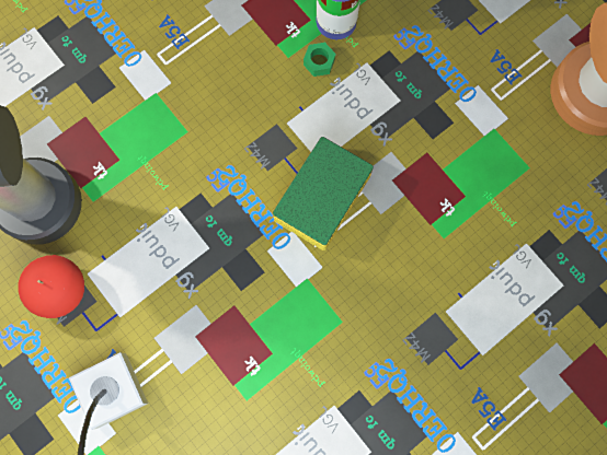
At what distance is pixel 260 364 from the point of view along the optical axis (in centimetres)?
80.0

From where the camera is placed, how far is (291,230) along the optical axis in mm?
816

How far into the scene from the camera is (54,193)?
798 millimetres

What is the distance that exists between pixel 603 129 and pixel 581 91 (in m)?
0.05

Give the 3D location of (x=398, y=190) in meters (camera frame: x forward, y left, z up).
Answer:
(0.839, -0.104, 0.041)

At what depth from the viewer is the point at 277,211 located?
0.80 metres

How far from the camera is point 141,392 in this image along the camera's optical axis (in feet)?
2.58

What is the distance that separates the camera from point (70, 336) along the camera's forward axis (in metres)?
0.81

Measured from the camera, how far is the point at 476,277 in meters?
0.82

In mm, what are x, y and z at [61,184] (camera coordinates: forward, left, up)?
(803, 252, 45)

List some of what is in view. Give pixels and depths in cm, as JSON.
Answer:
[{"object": "sponge", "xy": [322, 193], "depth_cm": 80.0}]

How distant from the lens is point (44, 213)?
2.598 feet
